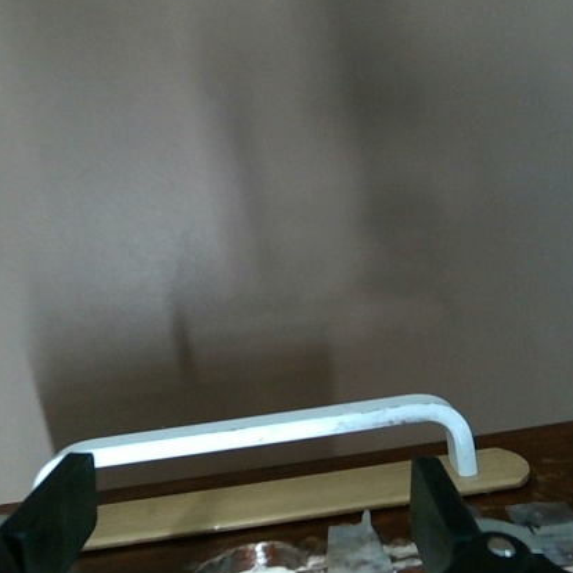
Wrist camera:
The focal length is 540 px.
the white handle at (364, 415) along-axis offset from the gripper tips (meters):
0.040
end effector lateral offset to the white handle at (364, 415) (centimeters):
3.9 right
